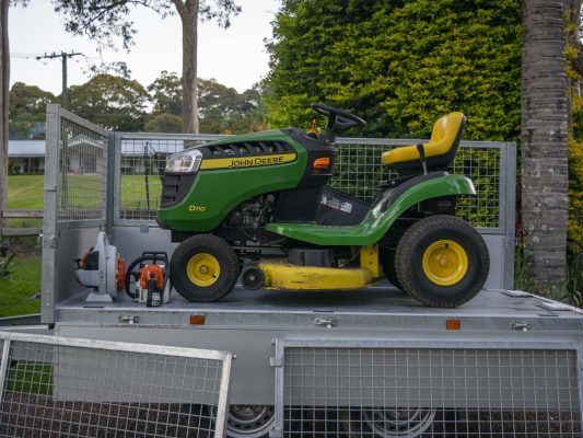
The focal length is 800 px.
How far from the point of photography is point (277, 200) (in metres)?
5.23

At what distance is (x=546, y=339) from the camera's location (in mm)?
4505

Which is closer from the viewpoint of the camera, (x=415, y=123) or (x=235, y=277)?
(x=235, y=277)

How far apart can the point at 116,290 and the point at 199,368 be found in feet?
2.93

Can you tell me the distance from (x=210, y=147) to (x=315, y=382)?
1715 mm

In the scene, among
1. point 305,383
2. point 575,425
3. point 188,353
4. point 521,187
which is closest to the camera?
point 188,353

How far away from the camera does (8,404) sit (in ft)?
15.3

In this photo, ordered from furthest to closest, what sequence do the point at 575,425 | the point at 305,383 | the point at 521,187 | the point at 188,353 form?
the point at 521,187 > the point at 575,425 > the point at 305,383 > the point at 188,353

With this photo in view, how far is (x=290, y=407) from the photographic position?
14.3 ft

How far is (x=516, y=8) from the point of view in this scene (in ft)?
29.8

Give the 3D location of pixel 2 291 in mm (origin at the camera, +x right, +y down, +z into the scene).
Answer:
(-3926, 989, 10896)

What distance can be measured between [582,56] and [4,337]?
32.9ft

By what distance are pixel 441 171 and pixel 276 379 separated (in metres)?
1.92

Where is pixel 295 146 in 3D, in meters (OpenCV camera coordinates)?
(0.03, -0.47, 5.13)

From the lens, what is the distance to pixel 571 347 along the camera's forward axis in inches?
172

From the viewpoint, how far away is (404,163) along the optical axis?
538 cm

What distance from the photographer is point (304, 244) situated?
16.9ft

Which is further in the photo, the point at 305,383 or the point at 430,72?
the point at 430,72

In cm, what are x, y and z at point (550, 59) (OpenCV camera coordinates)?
(269, -165, 825)

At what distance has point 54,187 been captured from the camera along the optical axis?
4632 mm

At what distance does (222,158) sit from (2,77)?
13.7 meters

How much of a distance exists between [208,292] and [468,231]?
1.68 meters
